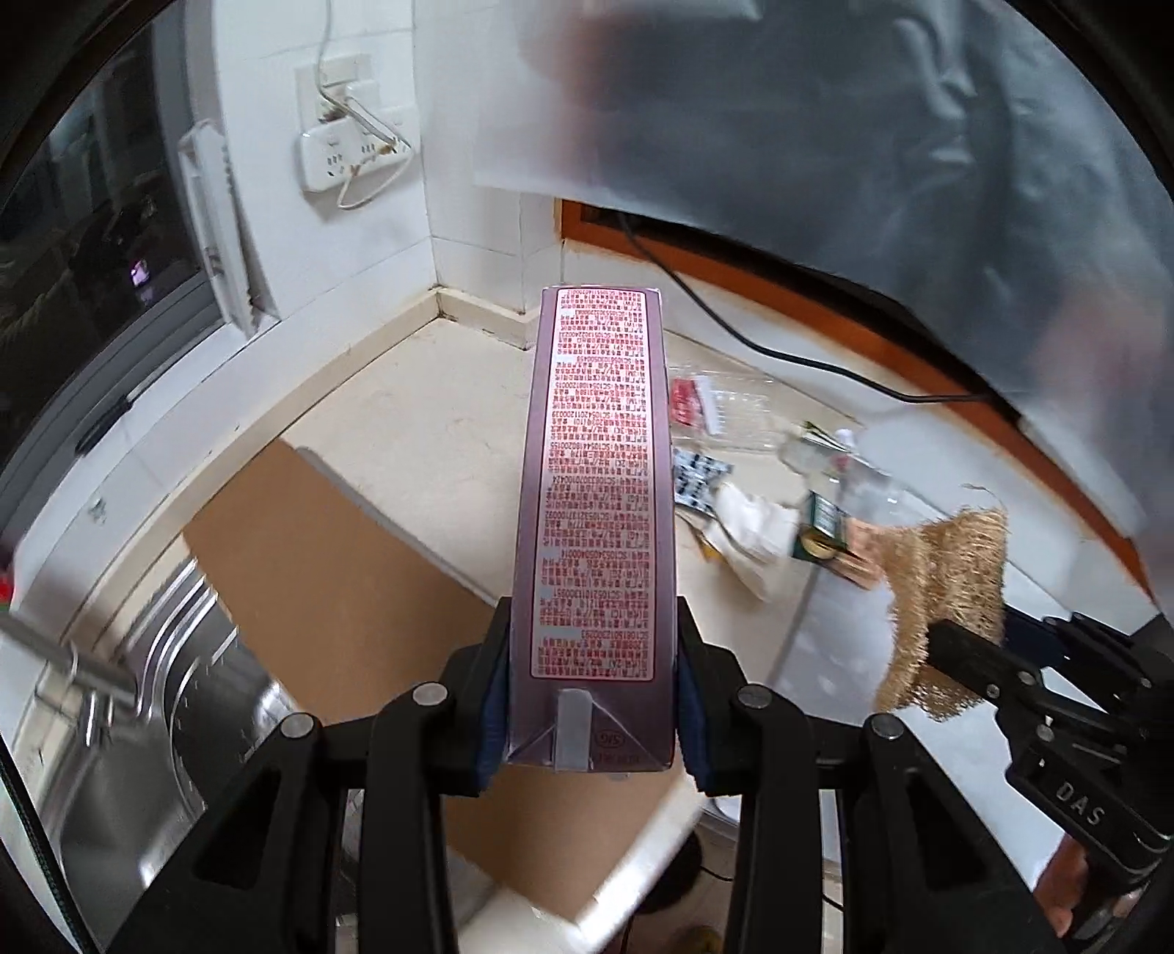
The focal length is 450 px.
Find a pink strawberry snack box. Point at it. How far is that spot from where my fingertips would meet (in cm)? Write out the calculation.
Where the fingertips would meet: at (583, 614), depth ≈ 13.1 cm
Pink strawberry snack box: at (596, 514), depth ≈ 10.0 cm
Ahead = object depth - fingertip depth = 10.0 - 13.1 = -3.1 cm
Right of the fingertips ≈ 0.3 cm
Down from the fingertips ≈ -3.1 cm
Straight-line distance = sqrt(ahead^2 + right^2 + down^2) = sqrt((-3.1)^2 + 0.3^2 + (-3.1)^2) = 4.4 cm
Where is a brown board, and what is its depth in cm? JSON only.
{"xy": [345, 558], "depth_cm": 34.0}
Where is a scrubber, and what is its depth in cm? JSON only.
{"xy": [947, 595], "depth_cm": 12.3}
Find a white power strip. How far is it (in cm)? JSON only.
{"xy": [353, 158], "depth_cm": 29.9}
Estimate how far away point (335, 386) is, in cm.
47.1
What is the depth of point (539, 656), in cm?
9.0
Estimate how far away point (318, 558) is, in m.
0.338
